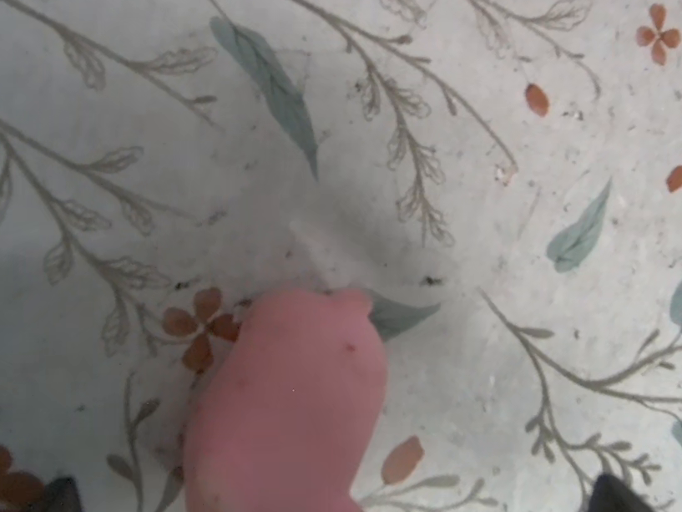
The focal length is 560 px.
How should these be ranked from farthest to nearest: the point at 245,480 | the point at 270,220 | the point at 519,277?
1. the point at 519,277
2. the point at 270,220
3. the point at 245,480

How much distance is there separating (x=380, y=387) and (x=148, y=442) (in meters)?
0.05

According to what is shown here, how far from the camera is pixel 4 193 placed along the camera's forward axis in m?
0.10

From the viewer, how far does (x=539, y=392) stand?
0.14 m

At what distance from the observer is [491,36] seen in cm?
12.6

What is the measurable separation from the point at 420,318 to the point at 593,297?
0.05 metres

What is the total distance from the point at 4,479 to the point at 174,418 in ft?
0.10

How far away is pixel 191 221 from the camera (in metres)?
0.11

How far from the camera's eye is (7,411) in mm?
103

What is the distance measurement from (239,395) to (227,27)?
0.06 meters

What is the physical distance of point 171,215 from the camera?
108mm

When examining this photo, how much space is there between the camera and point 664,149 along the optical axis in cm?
14.9

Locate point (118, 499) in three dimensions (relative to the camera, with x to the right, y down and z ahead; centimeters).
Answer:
(-4.2, 4.2, 11.2)

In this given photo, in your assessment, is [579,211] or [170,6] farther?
[579,211]

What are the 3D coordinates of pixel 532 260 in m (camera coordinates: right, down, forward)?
(0.047, 0.000, 0.138)

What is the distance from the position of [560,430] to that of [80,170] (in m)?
0.13

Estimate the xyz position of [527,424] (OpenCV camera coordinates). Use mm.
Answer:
(46, 38, 144)

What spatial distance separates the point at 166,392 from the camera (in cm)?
11.2

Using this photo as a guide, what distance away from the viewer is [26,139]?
0.319 ft

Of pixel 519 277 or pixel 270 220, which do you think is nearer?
pixel 270 220

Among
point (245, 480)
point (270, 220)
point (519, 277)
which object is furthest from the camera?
point (519, 277)

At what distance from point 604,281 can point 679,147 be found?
41mm

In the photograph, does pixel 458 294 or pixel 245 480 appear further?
pixel 458 294
